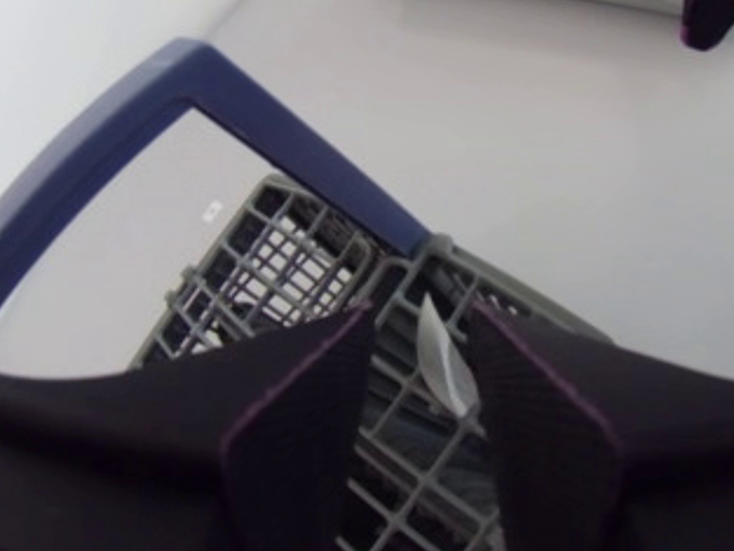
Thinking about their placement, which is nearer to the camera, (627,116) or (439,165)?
(627,116)

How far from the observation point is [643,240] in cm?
23.5

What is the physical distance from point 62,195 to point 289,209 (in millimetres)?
113

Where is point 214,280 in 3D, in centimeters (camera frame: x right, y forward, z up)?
(-5.5, 18.8, -0.3)

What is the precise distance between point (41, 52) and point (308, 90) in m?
0.346

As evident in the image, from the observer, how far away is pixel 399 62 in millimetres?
390

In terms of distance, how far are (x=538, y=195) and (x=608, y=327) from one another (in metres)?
0.087

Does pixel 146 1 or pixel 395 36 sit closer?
pixel 395 36

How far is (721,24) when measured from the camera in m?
0.109

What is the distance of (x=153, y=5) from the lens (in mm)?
558

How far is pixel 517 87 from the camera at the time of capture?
319 mm

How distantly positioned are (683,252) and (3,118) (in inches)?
25.79

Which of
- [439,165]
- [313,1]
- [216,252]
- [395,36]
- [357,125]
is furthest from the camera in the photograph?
[313,1]

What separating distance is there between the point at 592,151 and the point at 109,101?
0.258 m

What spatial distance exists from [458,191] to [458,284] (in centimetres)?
17.2

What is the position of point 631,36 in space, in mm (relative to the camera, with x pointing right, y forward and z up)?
(171, 287, 151)

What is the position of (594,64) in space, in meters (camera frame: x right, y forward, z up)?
(0.144, 0.295, 0.131)

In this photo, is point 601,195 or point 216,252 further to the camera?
point 601,195

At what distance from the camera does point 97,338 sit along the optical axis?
1.414 ft

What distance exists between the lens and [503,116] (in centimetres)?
31.5

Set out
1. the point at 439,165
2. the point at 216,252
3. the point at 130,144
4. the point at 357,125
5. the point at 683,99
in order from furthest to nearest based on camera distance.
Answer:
the point at 357,125
the point at 439,165
the point at 683,99
the point at 216,252
the point at 130,144

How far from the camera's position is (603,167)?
263 millimetres

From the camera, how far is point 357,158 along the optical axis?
1.193 feet
